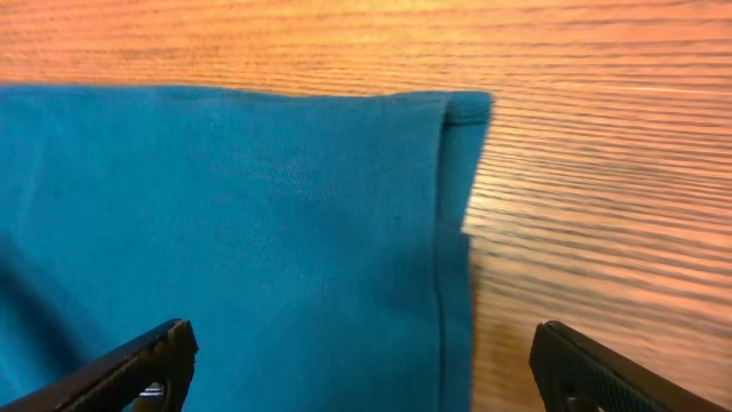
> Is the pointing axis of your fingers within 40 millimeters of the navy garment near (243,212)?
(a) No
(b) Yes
a
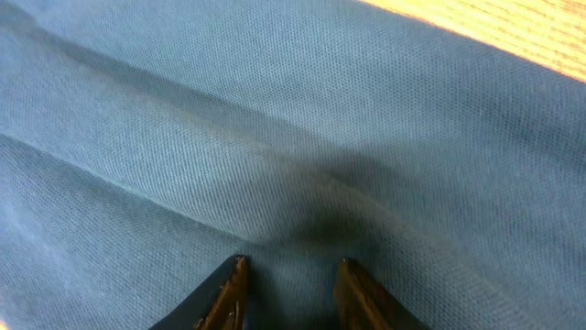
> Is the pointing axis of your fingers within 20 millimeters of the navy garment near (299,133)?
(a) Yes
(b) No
b
